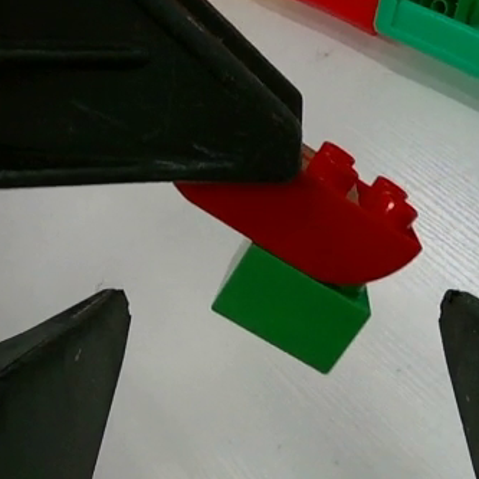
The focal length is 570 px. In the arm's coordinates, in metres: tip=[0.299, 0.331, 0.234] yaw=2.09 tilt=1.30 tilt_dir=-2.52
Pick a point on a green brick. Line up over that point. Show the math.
Green brick: at (312, 320)
Where the gripper would land: (281, 302)
Offset right in the image ≈ 0.013 m
Offset up in the image ≈ -0.010 m
Image right, in the arm's axes = (cos(yaw), sin(yaw)) = (cos(2.09), sin(2.09)) = (-0.496, 0.868)
Image up, in the arm's axes = (-sin(yaw), cos(yaw)) = (-0.868, -0.496)
Move = offset right · image right + offset up · image up = 0.013 · (-0.496, 0.868) + (-0.010) · (-0.868, -0.496) = (0.002, 0.016) m
New position = tip + move = (0.299, 0.331) + (0.002, 0.016) = (0.301, 0.347) m
Distance to move = √(0.002² + 0.016²) = 0.016 m
Already lined up (within 0.02 m)? 0.016 < 0.02, so yes
